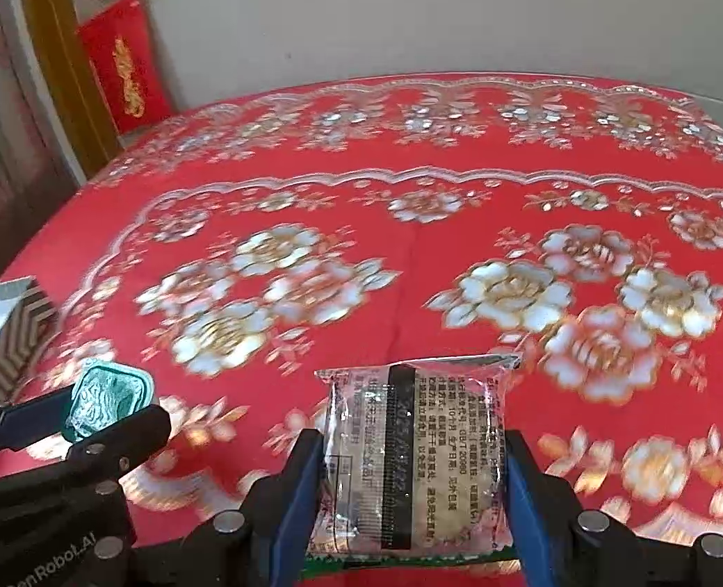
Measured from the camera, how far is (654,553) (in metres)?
0.056

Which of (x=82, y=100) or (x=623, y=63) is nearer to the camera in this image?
(x=623, y=63)

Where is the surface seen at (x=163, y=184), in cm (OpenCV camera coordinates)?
(-21.9, -12.1, 42.5)

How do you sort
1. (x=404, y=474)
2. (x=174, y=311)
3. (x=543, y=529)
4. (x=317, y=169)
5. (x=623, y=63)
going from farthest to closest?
(x=623, y=63), (x=317, y=169), (x=174, y=311), (x=404, y=474), (x=543, y=529)

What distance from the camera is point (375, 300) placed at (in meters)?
0.234

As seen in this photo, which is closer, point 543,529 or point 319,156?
point 543,529

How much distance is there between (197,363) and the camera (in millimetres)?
225

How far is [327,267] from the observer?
10.33 inches

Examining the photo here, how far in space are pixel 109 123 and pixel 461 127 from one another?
2.327 feet

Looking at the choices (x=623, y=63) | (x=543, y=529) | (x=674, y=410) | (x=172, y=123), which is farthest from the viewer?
(x=172, y=123)

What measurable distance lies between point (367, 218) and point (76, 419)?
0.719 ft

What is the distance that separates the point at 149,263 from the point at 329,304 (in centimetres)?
17.0

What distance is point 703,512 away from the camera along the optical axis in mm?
113

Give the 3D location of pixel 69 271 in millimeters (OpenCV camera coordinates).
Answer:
(-282, -26, 342)

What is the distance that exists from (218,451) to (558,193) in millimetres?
274

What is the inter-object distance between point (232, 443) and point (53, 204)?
2.469 feet

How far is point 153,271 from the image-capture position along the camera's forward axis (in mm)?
301

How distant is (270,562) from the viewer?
0.212 feet

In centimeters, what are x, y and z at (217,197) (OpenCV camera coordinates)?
(-13.1, -8.7, 36.5)

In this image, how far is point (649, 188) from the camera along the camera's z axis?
271 mm

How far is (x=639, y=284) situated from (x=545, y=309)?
2.54 inches

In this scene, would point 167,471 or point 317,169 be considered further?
point 317,169

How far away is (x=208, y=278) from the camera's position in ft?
0.915
